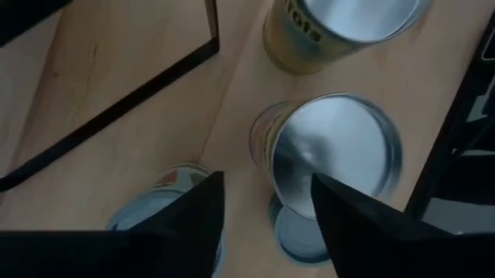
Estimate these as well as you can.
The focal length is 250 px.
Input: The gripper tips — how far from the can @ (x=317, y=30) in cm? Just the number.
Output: 7.7
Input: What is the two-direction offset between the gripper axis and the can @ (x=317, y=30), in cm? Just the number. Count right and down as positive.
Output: 2.3, -6.5
